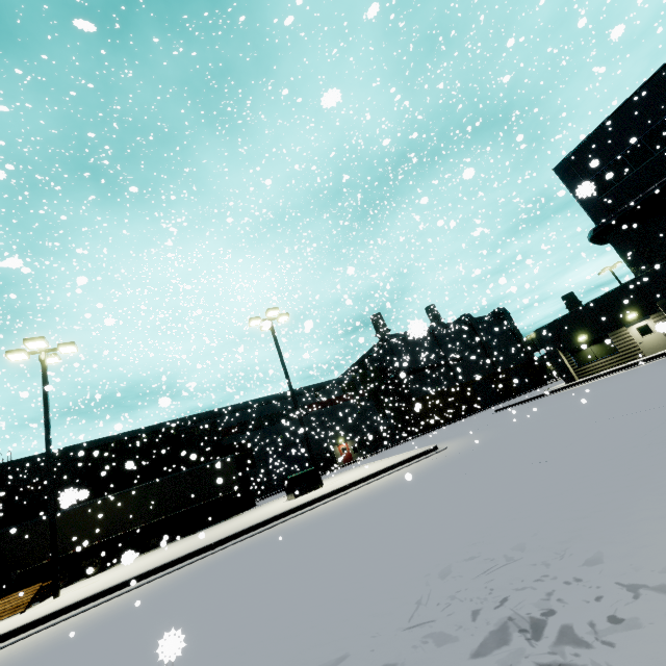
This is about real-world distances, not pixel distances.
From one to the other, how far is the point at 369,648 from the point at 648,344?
2902 cm

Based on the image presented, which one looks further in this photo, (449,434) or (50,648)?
(449,434)

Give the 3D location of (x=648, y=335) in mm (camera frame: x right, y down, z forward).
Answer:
(21177, 174, 22328)

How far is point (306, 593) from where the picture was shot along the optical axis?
3869 mm

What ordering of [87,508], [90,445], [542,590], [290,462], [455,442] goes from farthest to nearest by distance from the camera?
[290,462], [90,445], [87,508], [455,442], [542,590]

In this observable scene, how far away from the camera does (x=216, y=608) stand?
15.4 feet

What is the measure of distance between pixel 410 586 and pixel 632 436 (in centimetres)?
465

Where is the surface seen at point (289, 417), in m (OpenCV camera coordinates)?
(-5.49, 10.78, 42.34)

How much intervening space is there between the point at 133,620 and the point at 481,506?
6171mm

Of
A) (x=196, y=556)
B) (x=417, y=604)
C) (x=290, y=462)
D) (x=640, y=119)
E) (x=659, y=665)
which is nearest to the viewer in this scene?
(x=659, y=665)

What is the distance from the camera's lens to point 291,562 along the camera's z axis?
5.57 m

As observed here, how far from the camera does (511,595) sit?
2367 mm

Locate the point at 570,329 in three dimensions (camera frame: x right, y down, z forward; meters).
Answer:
(18.83, -0.29, 26.38)

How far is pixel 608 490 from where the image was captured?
139 inches

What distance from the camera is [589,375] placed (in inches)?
1013

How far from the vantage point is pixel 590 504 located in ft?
11.1

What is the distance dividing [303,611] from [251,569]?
3346 millimetres

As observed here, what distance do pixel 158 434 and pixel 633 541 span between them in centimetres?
2967

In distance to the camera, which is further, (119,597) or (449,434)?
(449,434)

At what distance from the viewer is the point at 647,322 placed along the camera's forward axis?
22266 mm

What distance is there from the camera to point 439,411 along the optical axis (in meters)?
51.6

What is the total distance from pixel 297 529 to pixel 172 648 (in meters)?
7.04

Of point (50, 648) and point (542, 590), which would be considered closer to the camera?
point (542, 590)
